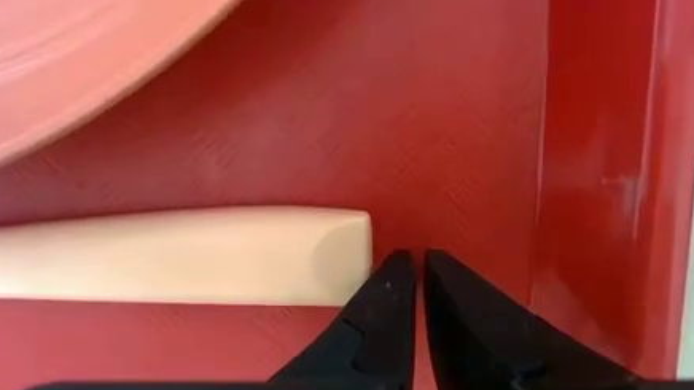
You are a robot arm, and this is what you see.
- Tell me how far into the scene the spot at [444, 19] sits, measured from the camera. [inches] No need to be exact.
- I'd estimate 4 inches.
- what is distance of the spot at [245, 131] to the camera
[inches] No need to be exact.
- Estimated at 4 inches.
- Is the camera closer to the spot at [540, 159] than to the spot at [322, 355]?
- Nope.
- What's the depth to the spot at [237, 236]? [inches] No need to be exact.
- About 4 inches from the camera.
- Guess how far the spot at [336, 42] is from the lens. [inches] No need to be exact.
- Roughly 4 inches from the viewpoint.
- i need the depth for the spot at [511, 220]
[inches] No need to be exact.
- The spot at [511, 220] sits about 4 inches away.
